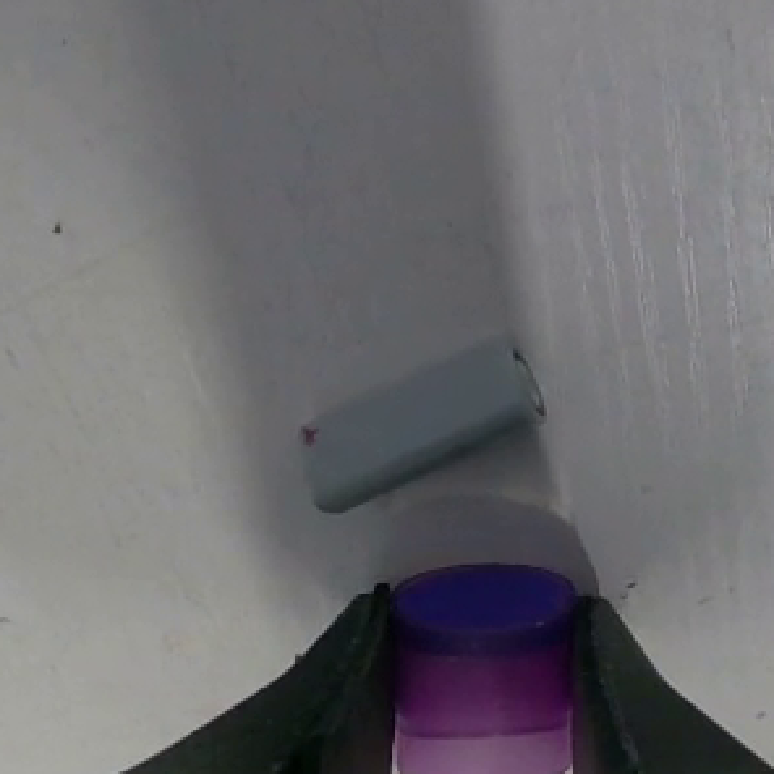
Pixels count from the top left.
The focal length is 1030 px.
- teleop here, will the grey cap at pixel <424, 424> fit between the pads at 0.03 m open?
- yes
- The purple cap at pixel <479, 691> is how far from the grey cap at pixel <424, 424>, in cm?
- around 3.6 cm
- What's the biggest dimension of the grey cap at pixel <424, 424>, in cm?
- around 3.2 cm
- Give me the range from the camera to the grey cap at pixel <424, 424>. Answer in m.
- around 0.129 m
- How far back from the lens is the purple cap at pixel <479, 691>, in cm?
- around 13.6 cm
